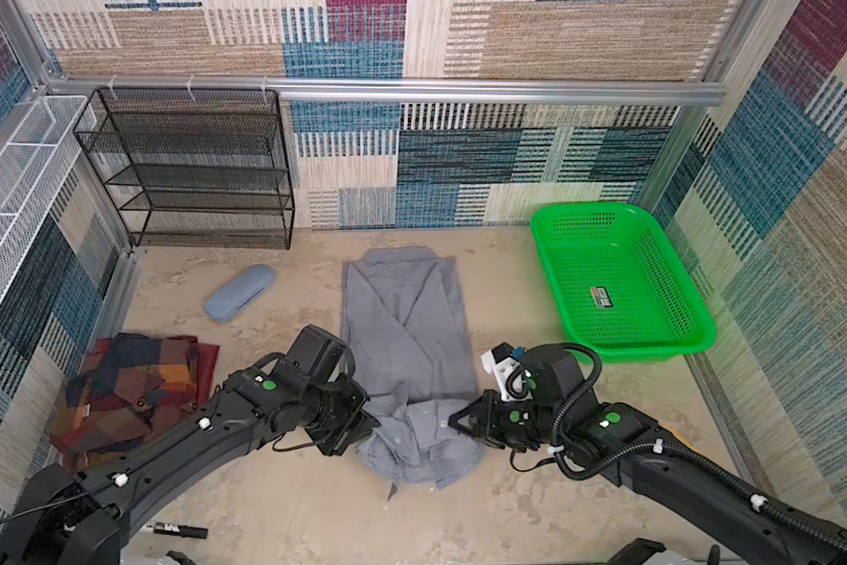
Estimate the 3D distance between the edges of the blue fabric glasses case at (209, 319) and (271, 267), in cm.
17.2
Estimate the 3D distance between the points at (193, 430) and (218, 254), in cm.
72.2
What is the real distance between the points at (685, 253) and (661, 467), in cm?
70.7
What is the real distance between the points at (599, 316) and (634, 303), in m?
0.090
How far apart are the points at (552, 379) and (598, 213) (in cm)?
65.0
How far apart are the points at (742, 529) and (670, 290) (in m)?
0.659
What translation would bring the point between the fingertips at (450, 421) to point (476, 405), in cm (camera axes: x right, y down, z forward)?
3.0, -3.4, -4.2
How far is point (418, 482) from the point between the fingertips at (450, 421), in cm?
10.3
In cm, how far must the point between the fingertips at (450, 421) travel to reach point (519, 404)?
12.8
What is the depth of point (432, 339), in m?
1.030
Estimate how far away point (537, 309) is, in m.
1.102
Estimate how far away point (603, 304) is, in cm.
109.1
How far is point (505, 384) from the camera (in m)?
0.747
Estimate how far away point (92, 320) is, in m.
1.137
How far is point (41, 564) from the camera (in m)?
0.434
